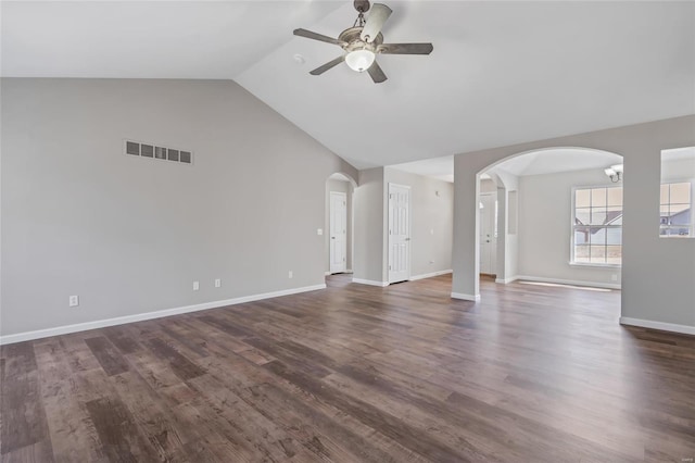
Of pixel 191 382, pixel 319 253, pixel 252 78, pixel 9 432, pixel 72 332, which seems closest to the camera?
pixel 9 432

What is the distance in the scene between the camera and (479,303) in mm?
5250

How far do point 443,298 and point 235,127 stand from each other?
15.3 ft

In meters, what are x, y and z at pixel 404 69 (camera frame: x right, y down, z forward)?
(0.72, -2.04, 3.95)

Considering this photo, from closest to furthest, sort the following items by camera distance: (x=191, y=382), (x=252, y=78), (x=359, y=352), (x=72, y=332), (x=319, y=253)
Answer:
1. (x=191, y=382)
2. (x=359, y=352)
3. (x=72, y=332)
4. (x=252, y=78)
5. (x=319, y=253)

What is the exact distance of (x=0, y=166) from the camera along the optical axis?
3.38 m

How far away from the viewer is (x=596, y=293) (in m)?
5.93

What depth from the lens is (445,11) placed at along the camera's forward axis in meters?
3.09

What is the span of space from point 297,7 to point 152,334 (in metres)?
4.00

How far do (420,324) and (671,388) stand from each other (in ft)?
7.52

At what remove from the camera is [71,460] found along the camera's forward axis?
1722 mm

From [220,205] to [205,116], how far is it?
55.0 inches

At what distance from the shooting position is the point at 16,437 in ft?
6.23

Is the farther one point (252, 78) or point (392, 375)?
point (252, 78)

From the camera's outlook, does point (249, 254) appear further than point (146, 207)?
Yes

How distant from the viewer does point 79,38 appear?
2.94m

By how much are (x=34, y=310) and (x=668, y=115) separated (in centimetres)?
780

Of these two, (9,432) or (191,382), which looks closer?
(9,432)

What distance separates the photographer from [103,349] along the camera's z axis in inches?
129

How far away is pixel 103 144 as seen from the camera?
3984 millimetres

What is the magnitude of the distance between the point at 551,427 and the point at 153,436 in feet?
8.04

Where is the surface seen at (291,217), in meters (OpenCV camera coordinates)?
(-1.08, -0.26, 6.08)

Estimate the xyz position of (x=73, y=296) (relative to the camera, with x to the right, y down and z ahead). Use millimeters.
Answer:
(-3338, 787, 3820)
